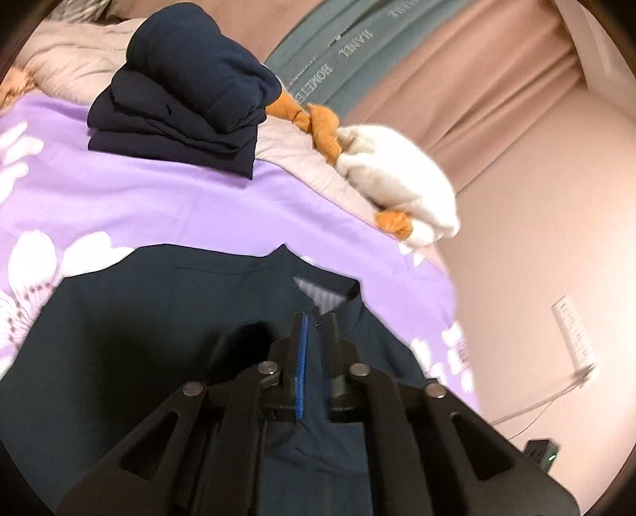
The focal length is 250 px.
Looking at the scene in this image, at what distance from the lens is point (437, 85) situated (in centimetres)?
73.9

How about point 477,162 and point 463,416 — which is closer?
point 463,416

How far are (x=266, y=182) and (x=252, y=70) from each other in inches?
7.04

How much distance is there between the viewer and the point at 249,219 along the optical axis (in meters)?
0.32

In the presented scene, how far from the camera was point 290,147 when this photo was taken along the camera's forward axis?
43.4 centimetres

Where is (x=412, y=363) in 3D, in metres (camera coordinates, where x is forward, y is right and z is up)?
(0.357, 0.156, -0.170)

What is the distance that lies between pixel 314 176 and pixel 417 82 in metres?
0.78

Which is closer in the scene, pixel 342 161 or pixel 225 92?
pixel 225 92

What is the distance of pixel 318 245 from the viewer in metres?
0.40

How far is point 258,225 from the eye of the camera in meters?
0.33

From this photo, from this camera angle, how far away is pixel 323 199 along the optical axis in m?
0.41

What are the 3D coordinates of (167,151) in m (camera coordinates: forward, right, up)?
(0.235, -0.182, 0.133)

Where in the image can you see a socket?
(572, 337)

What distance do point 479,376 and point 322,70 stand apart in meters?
1.39

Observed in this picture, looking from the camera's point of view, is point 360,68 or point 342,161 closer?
point 342,161

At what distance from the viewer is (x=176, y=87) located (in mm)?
200

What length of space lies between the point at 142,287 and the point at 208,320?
6.7cm

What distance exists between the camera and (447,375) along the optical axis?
1.498 feet
